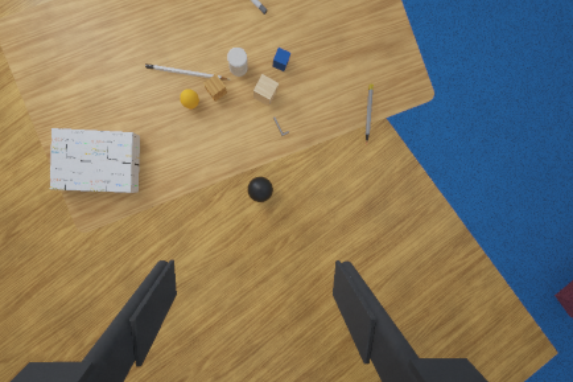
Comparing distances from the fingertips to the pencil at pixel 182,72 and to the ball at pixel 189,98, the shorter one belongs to the ball.
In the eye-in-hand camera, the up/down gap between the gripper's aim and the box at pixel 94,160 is 3.1 centimeters up.
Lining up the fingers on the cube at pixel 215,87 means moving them 6.5 centimeters to the left and 14.3 centimeters up.
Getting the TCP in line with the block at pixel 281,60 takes 4.2 centimeters to the right and 18.9 centimeters up.
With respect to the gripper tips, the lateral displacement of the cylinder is 2.8 centimeters to the left.
